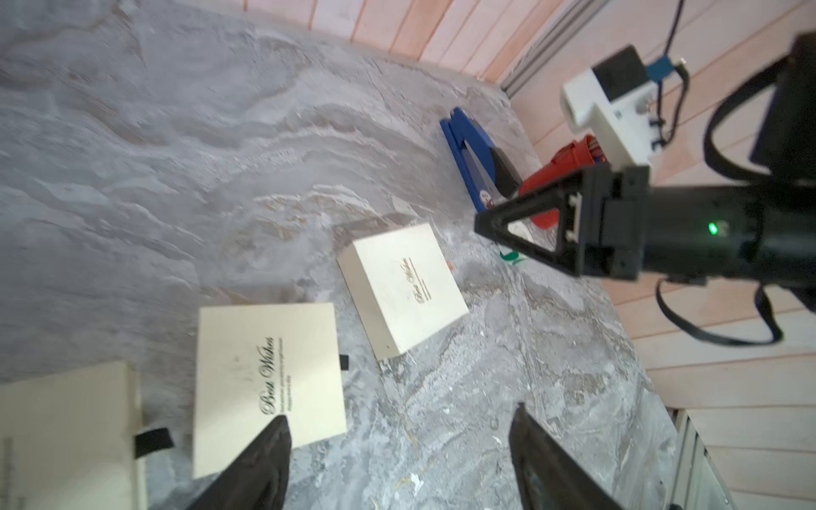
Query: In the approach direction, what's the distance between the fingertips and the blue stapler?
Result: Approximately 32.6cm.
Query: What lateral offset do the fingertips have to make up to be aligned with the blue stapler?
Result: Right by 11.8cm.
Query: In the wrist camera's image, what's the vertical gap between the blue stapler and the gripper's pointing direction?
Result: Up by 1.4cm.
